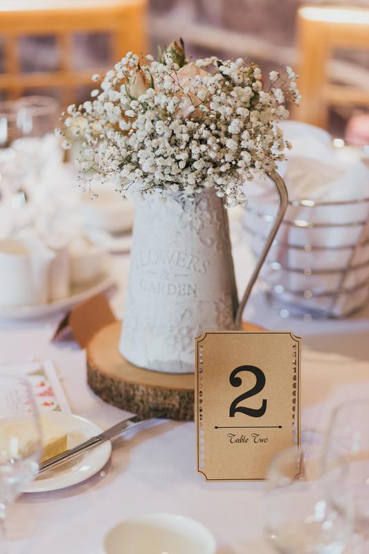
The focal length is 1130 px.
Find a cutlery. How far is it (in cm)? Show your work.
Position in the image: (91, 443)
Endpoints: (37, 474), (148, 420)
Span in pixels = √((148 - 37)² + (474 - 420)²) = 123 px
Physical span ≈ 12.7 cm
Depth = focal length × physical span / span in pixels = 1130 × 12.7 / 123 = 116.7 cm
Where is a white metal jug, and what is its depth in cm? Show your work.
Position in the image: (181, 279)
Endpoints: (148, 368), (213, 189)
Span in pixels = √((213 - 148)² + (368 - 189)²) = 190 px
Physical span ≈ 20.7 cm
Depth = focal length × physical span / span in pixels = 1130 × 20.7 / 190 = 123.1 cm
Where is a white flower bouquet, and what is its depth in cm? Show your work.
Position in the image: (181, 124)
Endpoints: (57, 130), (287, 115)
Span in pixels = √((287 - 57)² + (130 - 115)²) = 230 px
Physical span ≈ 23.2 cm
Depth = focal length × physical span / span in pixels = 1130 × 23.2 / 230 = 114.0 cm
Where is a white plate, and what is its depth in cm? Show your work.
Position in the image: (77, 463)
Endpoints: (44, 492), (93, 423)
Span in pixels = √((93 - 44)² + (492 - 423)²) = 85 px
Physical span ≈ 8.5 cm
Depth = focal length × physical span / span in pixels = 1130 × 8.5 / 85 = 113.0 cm
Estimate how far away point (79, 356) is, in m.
1.417
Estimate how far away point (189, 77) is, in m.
1.151
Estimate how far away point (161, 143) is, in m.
1.114
